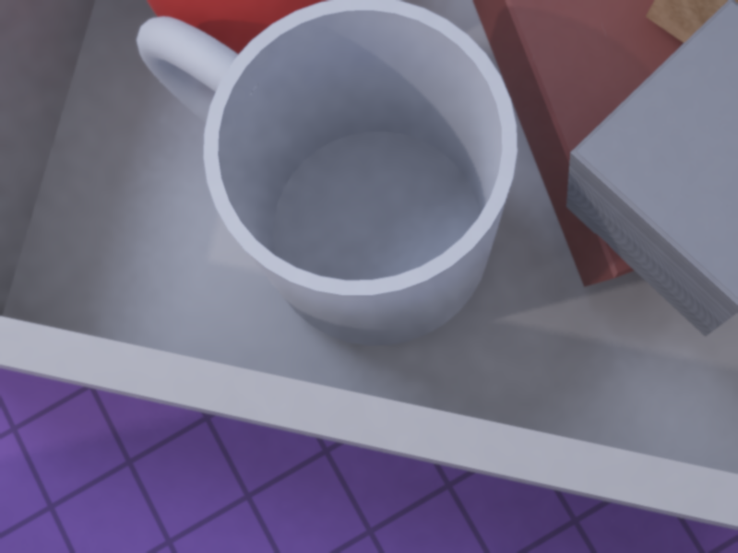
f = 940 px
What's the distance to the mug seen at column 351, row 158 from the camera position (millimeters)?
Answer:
273 mm.
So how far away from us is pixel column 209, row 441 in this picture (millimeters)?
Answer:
265 mm.
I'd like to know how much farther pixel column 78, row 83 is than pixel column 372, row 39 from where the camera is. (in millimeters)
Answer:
71 mm.
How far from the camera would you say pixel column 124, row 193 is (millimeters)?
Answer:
279 mm.
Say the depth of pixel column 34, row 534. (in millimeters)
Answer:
263 mm.
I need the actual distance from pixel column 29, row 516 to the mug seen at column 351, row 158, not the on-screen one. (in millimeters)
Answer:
136 mm.
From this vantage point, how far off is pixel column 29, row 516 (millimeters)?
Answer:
264 mm.
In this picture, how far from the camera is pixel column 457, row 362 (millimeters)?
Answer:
263 mm.
